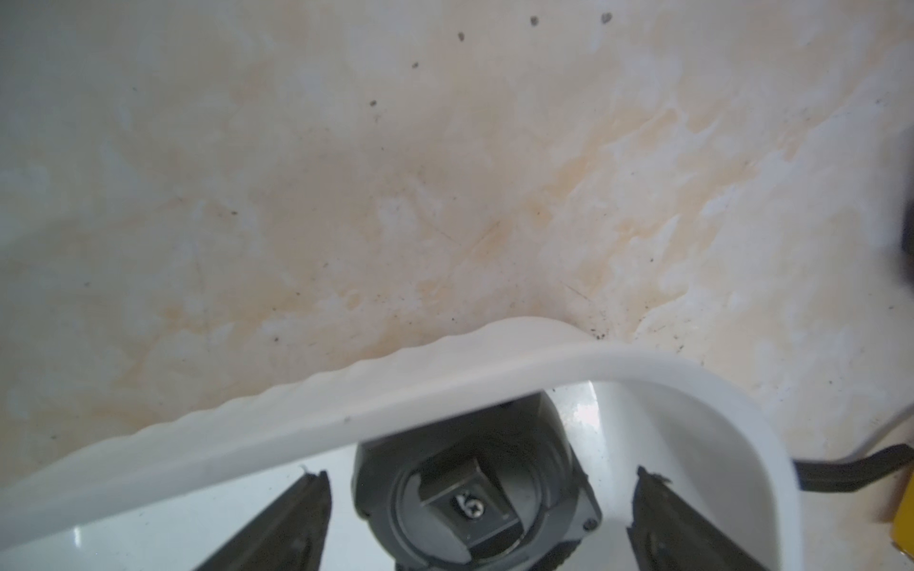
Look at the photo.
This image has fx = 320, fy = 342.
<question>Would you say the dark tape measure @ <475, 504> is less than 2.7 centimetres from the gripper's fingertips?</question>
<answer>yes</answer>
